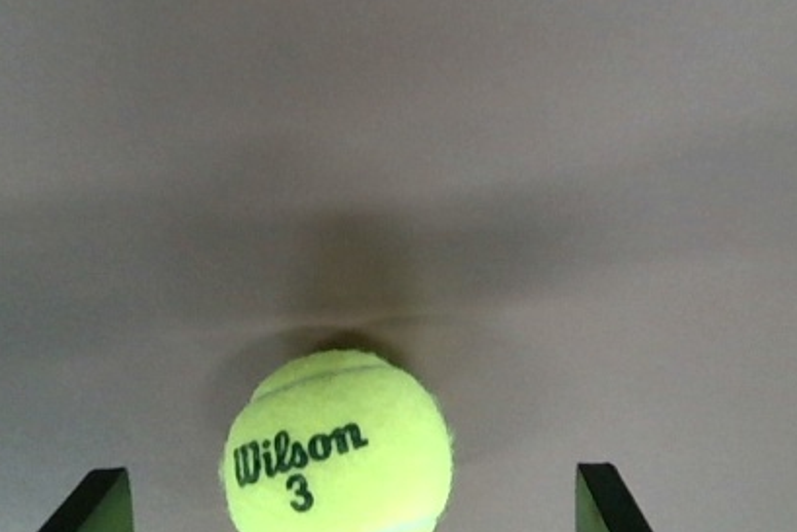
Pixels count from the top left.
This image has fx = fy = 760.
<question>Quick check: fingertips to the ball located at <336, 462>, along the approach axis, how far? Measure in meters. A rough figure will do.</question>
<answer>0.04 meters</answer>
